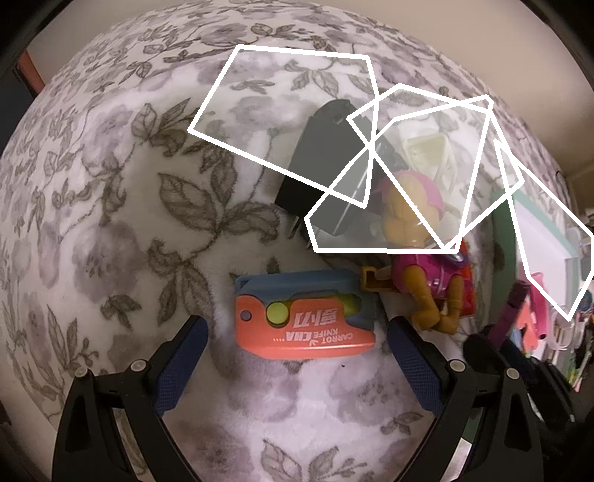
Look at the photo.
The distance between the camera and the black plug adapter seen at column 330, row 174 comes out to 10.0 cm.
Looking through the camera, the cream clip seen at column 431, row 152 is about 10.5 cm away.
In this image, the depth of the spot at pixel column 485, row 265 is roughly 14.3 cm.
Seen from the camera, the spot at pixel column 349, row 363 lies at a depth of 12.0 cm.
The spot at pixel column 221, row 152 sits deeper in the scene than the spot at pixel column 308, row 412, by 2.1 cm.
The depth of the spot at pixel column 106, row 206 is 11.9 cm.
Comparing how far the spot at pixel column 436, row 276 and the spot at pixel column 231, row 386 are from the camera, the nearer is the spot at pixel column 436, row 276.
